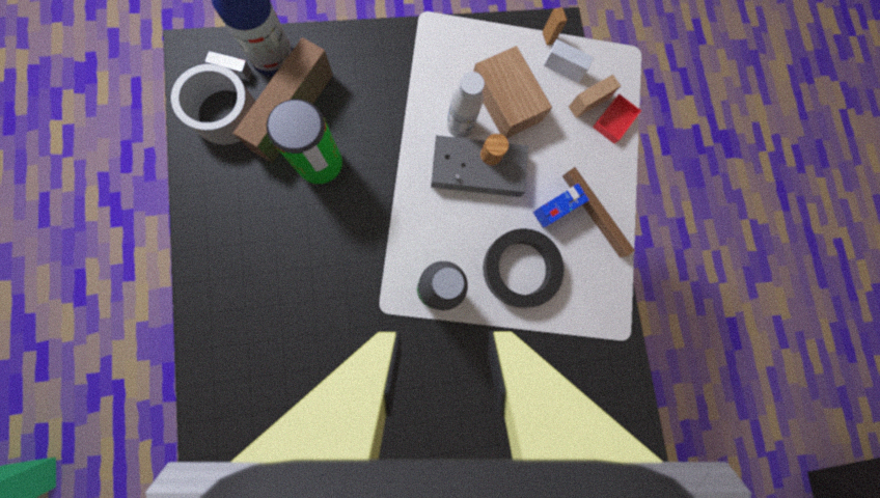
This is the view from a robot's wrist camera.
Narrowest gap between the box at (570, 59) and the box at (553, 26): 14 mm
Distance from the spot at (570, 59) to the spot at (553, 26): 58 mm
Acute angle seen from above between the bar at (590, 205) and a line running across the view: 56°
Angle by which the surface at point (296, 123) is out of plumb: 90°
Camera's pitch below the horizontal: 81°
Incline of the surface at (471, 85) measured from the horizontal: 0°
